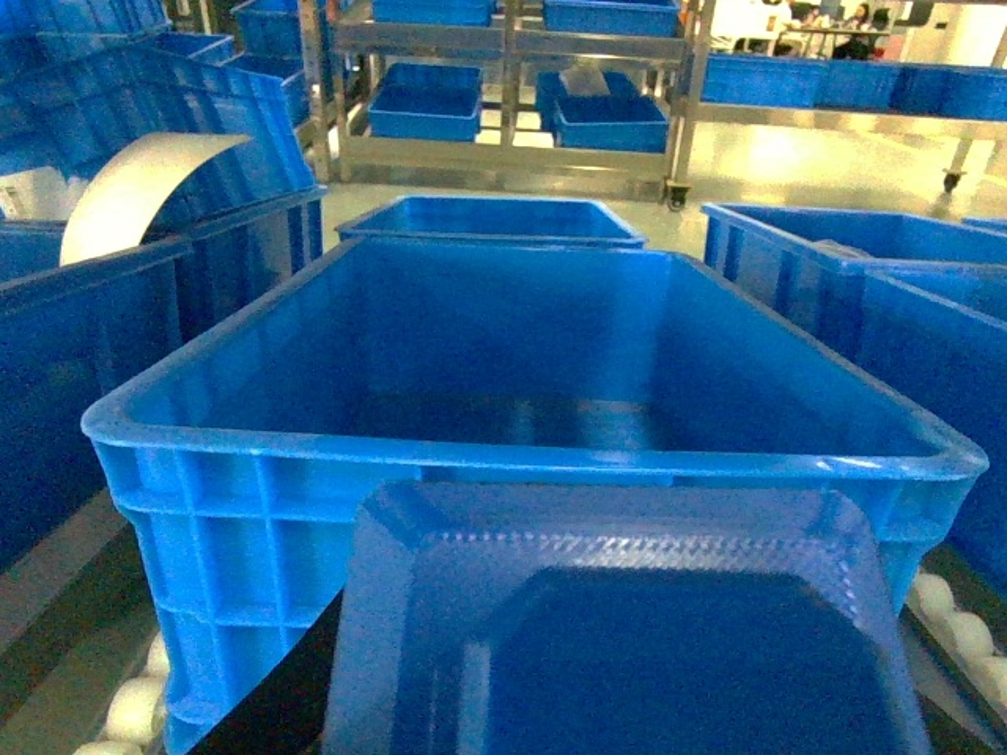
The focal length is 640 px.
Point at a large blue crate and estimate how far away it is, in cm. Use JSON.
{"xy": [652, 381], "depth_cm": 62.9}
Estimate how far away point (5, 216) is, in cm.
59.8
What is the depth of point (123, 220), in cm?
51.0
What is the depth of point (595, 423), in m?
0.60
